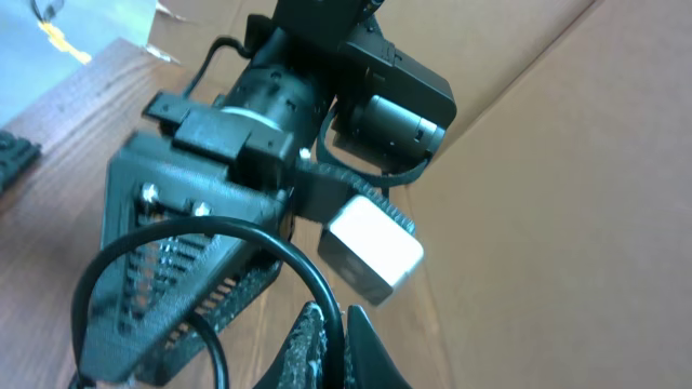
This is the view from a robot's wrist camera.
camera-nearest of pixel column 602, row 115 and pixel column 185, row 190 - Pixel column 185, row 190.
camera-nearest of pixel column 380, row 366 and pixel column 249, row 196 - Pixel column 380, row 366.
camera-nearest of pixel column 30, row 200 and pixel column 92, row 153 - Pixel column 30, row 200.
